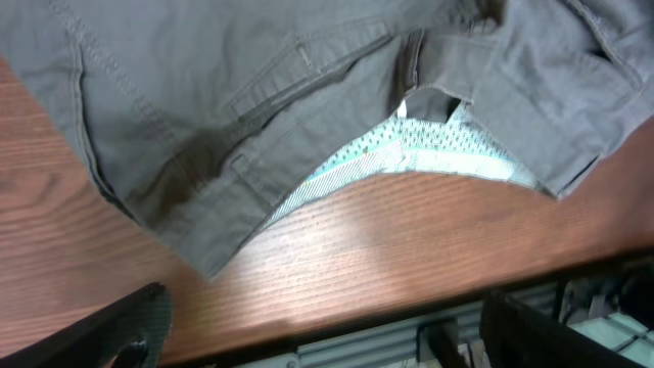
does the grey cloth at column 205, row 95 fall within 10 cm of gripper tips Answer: No.
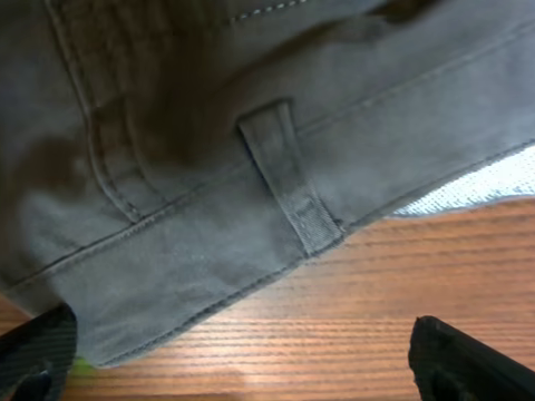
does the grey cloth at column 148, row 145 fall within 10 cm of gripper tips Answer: Yes.
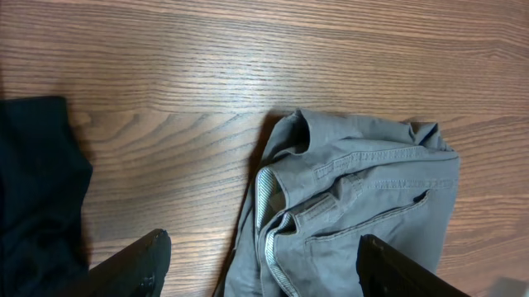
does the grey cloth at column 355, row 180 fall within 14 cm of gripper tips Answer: No.
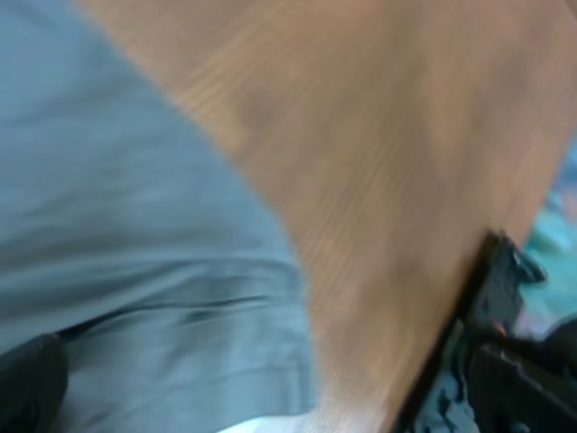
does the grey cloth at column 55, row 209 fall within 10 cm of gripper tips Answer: No.
